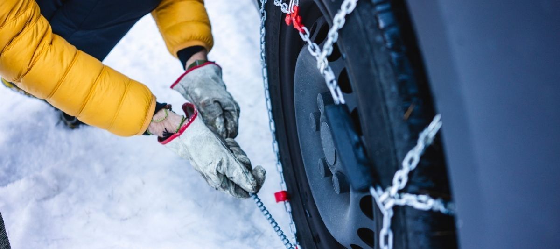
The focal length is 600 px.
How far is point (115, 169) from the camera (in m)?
1.217
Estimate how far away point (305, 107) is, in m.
0.885
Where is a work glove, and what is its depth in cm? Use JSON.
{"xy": [214, 156], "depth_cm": 99.9}
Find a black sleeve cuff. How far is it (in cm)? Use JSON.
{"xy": [157, 109], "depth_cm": 102.6}
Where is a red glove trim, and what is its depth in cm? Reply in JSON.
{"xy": [191, 70], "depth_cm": 112.5}
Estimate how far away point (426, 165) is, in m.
0.613
